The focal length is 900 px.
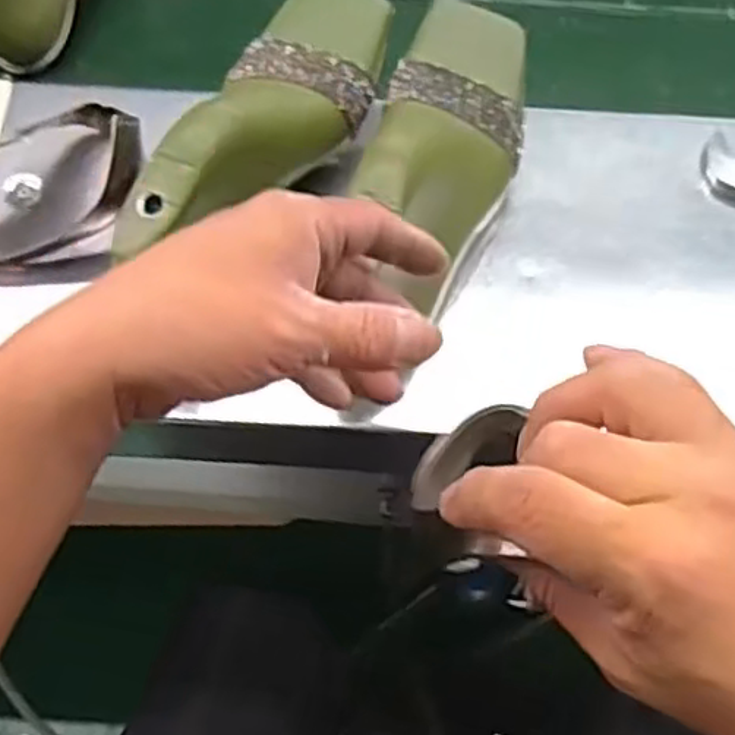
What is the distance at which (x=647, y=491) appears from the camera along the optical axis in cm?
24.9

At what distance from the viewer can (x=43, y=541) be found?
32.7 cm

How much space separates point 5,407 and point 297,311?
0.100 metres

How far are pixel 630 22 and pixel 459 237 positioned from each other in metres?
0.313

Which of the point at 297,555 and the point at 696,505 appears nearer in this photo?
the point at 696,505

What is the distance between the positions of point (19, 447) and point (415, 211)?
239mm

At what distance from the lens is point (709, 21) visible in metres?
0.712

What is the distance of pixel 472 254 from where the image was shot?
55.4 centimetres

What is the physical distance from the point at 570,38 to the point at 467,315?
0.985 feet

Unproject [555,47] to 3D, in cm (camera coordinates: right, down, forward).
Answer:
(14.9, -24.9, 72.6)

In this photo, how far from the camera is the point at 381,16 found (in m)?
0.562

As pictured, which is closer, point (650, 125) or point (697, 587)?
point (697, 587)

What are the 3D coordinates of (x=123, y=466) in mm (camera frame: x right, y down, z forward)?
(-246, 103, 918)

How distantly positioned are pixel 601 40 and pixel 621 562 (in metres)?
0.585

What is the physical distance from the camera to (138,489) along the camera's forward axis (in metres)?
0.931

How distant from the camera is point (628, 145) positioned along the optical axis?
1.945ft

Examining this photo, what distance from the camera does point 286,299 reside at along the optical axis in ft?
1.023

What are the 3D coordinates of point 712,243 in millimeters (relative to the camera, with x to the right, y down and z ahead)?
(211, -74, 554)

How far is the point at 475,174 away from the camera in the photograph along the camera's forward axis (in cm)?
52.1

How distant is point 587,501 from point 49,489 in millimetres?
186

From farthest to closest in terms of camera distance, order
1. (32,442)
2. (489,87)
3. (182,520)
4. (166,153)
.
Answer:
(182,520)
(489,87)
(166,153)
(32,442)

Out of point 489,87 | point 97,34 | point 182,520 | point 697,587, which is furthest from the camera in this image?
point 182,520
